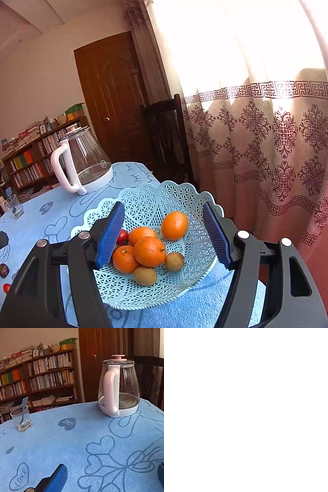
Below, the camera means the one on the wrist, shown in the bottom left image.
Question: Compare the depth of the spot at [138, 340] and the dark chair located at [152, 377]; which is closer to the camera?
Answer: I'd say the dark chair located at [152, 377].

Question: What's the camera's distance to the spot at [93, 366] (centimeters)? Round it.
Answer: Roughly 191 centimeters.

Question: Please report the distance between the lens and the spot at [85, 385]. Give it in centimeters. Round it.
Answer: 204 centimeters.

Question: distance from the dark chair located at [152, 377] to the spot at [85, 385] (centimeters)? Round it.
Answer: About 114 centimeters apart.

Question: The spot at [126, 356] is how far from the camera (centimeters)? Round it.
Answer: I'd say 178 centimeters.

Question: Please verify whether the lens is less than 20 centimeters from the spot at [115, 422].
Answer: Nope

